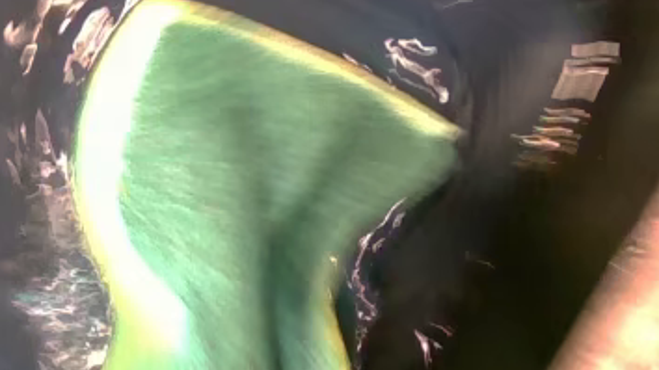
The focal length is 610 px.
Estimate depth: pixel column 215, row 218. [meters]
about 0.130m
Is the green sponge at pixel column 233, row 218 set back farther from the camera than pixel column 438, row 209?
no
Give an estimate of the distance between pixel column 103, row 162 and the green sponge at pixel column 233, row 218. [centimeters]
about 3.1cm
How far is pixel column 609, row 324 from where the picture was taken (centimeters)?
about 19.0cm
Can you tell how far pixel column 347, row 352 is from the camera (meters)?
about 0.157m
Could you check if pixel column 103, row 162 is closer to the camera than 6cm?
no
